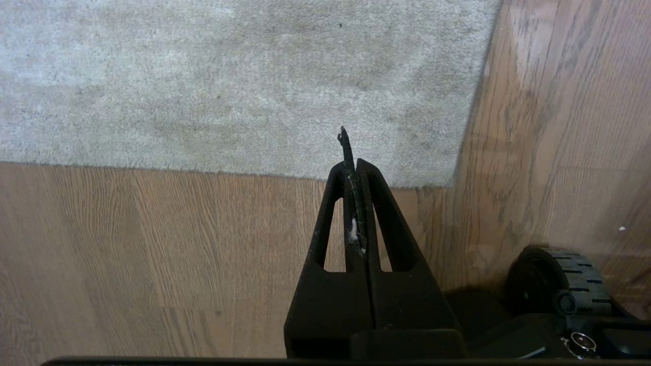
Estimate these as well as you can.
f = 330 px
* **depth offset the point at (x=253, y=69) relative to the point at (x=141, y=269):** -16 cm
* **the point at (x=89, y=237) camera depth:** 56 cm
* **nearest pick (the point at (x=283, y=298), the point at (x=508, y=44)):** The point at (x=508, y=44)
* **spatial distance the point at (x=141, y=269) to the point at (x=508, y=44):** 67 cm
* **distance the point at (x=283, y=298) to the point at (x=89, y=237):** 35 cm
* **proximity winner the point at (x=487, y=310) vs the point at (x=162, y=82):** The point at (x=162, y=82)
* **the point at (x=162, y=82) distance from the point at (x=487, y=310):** 58 cm
